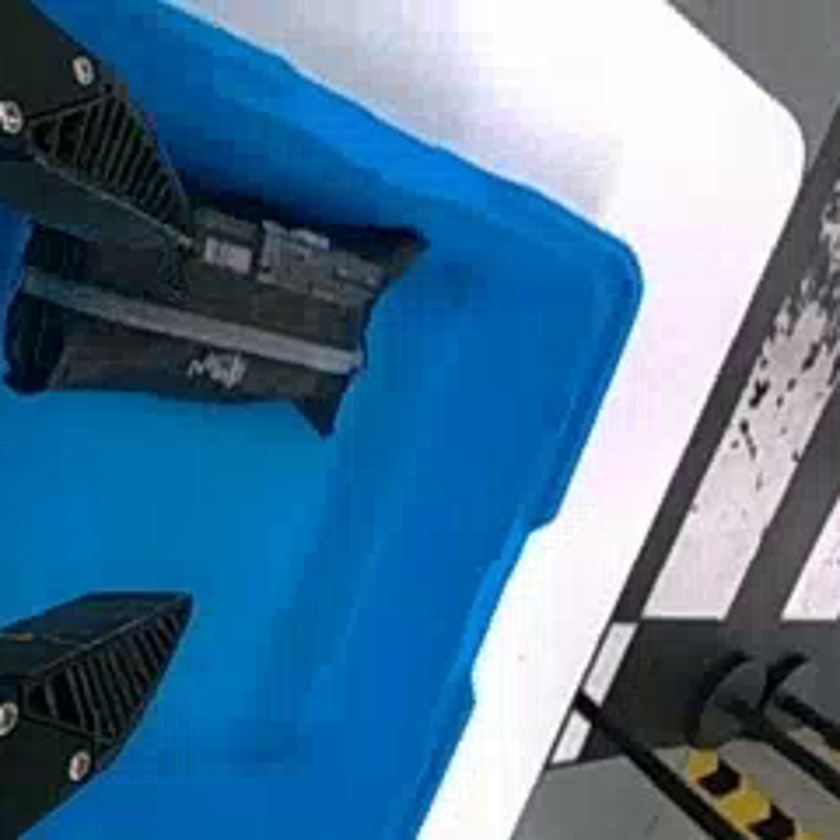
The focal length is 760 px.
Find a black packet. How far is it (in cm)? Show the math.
Position in the image: (225, 320)
Endpoints: (23, 284), (366, 329)
Size in the image = √((366 - 23)² + (329 - 284)²) = 346 px
Real size ≈ 11.0 cm
Distance = focal length × real size / size in the image = 760 × 11.0 / 346 = 24.2 cm
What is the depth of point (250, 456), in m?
0.318
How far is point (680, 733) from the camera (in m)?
2.297
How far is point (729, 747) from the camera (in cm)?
244.2
